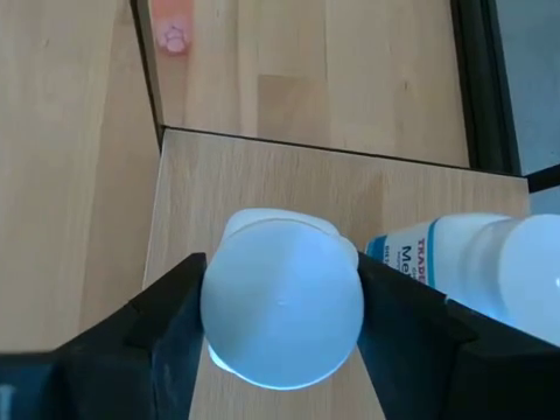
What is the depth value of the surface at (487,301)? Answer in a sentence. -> The surface at (487,301) lies at roughly 0.111 meters from the camera.
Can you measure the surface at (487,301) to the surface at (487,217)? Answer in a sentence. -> The surface at (487,301) and the surface at (487,217) sit about 0.031 meters from each other.
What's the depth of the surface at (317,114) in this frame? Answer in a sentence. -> The scene depth at the surface at (317,114) is 0.241 meters.
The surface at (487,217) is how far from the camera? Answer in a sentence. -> Looking through the camera, the surface at (487,217) is about 0.129 meters away.
